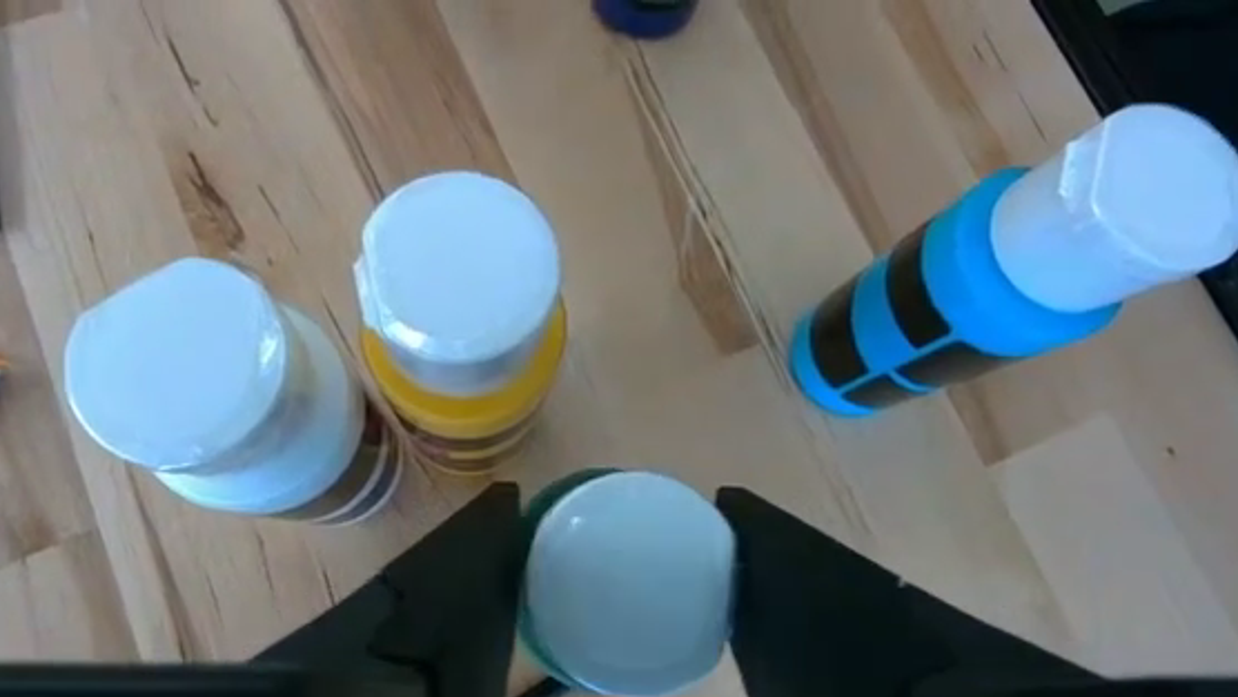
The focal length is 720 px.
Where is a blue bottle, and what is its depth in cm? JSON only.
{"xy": [1005, 281], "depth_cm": 12.5}
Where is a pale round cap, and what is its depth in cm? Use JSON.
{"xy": [1127, 214], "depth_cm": 10.5}
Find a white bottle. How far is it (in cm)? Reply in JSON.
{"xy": [212, 390], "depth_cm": 8.7}
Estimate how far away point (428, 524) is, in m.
0.184
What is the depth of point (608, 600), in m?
0.089
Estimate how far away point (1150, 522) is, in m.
0.202
